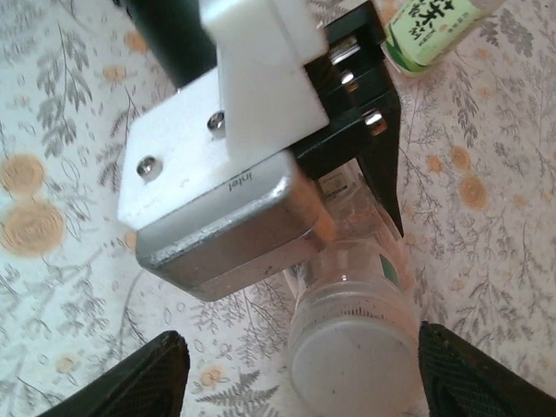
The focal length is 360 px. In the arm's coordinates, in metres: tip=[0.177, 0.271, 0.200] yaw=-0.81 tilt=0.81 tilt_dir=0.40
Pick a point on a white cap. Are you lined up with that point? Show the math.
White cap: pixel (354, 363)
Where the gripper would land if lowered straight down: (299, 343)
Error right in the image ≈ 0.015 m
Error up in the image ≈ -0.006 m
Image right, in the arm's axes = (cos(yaw), sin(yaw)) = (cos(-0.81), sin(-0.81)) = (0.689, -0.724)
Image up, in the arm's axes = (-sin(yaw), cos(yaw)) = (0.724, 0.689)
Move = error right · image right + error up · image up = 0.015 · (0.689, -0.724) + (-0.006) · (0.724, 0.689) = (0.006, -0.015) m
Goal = tip + move = (0.177, 0.271) + (0.006, -0.015) = (0.183, 0.256) m
Length of the move = √(0.006² + (-0.015)²) = 0.016 m
Lined up (within 0.02 m)? 0.016 < 0.02, so yes
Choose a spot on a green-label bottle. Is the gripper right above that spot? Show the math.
Green-label bottle: pixel (433, 27)
Where the gripper would land if lowered straight down: (299, 343)
Error right in the image ≈ 0.162 m
Error up in the image ≈ 0.249 m
Image right, in the arm's axes = (cos(yaw), sin(yaw)) = (cos(-0.81), sin(-0.81)) = (0.689, -0.724)
Image up, in the arm's axes = (-sin(yaw), cos(yaw)) = (0.724, 0.689)
Move = error right · image right + error up · image up = 0.162 · (0.689, -0.724) + 0.249 · (0.724, 0.689) = (0.292, 0.054) m
Goal = tip + move = (0.177, 0.271) + (0.292, 0.054) = (0.469, 0.325) m
Length of the move = √(0.292² + 0.054²) = 0.297 m
Lined up (within 0.02 m)? 0.297 ≥ 0.02, so no
